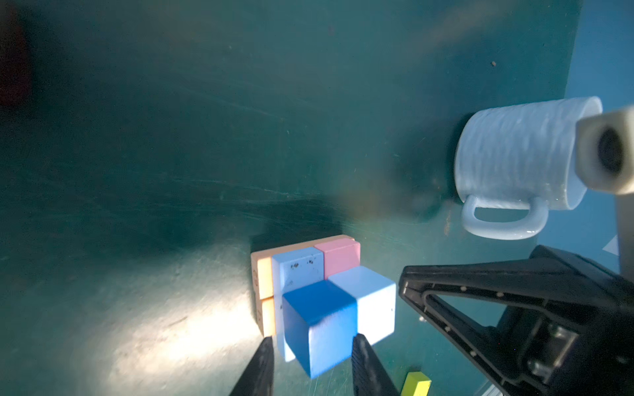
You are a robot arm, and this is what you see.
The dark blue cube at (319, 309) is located 20 mm from the end effector's fingertips.
